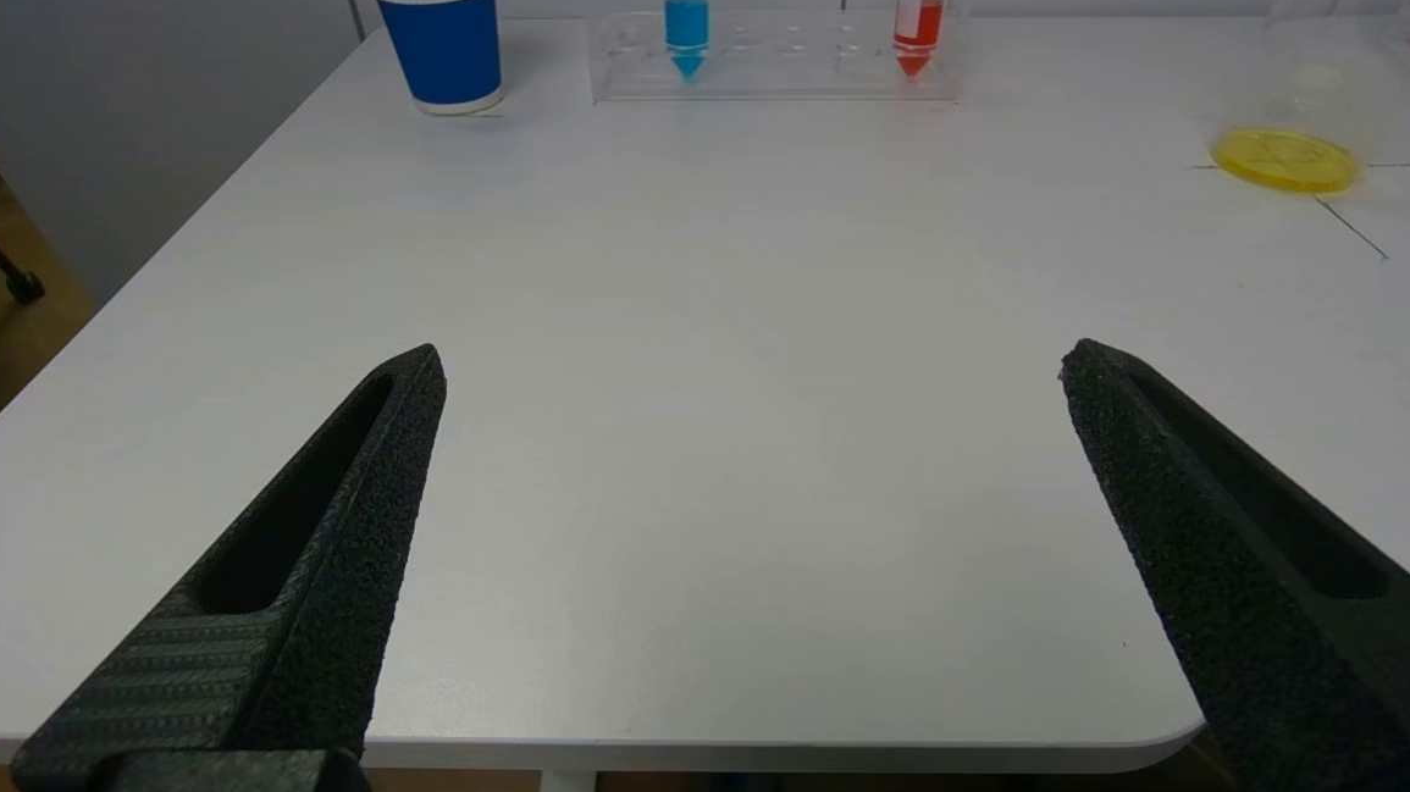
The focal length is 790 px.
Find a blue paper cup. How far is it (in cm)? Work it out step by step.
Pixel: (462, 21)
Endpoints: (390, 36), (496, 31)
Span in the image = √((496 - 390)² + (36 - 31)²) = 106 px
True span ≈ 6.4 cm
Depth = focal length · true span / span in the image = 790 · 6.4 / 106 = 47.7 cm
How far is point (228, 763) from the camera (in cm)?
6.0
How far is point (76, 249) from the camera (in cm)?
89.7
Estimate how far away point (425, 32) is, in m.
0.478
